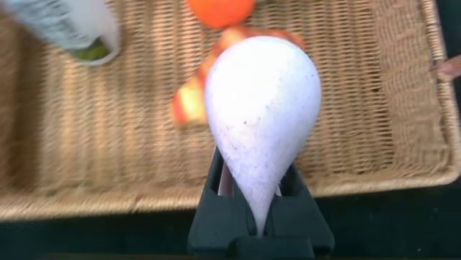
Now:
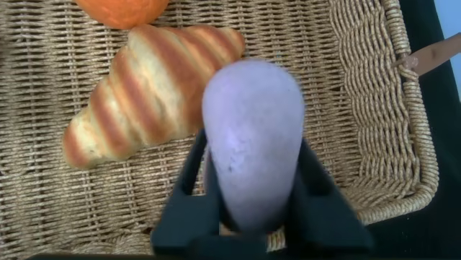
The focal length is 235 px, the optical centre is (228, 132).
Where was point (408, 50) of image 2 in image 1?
[444, 58]
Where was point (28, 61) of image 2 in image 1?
[144, 48]
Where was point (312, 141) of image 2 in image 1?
[352, 130]
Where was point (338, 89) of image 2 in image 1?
[378, 90]
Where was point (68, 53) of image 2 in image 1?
[171, 44]
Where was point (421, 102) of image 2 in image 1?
[452, 99]
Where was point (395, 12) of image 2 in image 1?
[434, 27]
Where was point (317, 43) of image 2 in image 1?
[362, 51]
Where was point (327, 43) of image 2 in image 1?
[370, 52]
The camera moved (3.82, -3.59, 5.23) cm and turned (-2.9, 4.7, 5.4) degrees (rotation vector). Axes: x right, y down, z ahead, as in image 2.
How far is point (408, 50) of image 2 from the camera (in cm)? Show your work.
Same point in image 1: (444, 58)
Lens distortion: small
Without the rotation = (444, 58) rotated by (2.9, -4.7, -5.4) degrees = (407, 32)
Parallax in y = 32 - 50 = -18 px
Pixels from centre = 32 - 132 = -100 px
Depth = (focal length · move down - pixels from centre · move ahead) / parallax = (235 · (-3.59) - (-100) · 5.23) / (-18) = (-843.65 - (-523)) / (-18) = -320.65 / (-18) = 17.8 cm
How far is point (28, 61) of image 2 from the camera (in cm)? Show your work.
Same point in image 1: (144, 48)
Lens distortion: small
Without the rotation = (144, 48) rotated by (2.9, -4.7, -5.4) degrees = (111, 41)
Parallax in x = 111 - 28 = 83 px
Pixels from centre = 111 - 228 = -117 px
Depth = (focal length · move right - pixels from centre · move ahead) / parallax = (235 · 3.82 - (-117) · 5.23) / 83 = (897.7 - (-611.91)) / 83 = 1509.61 / 83 = 18.2 cm
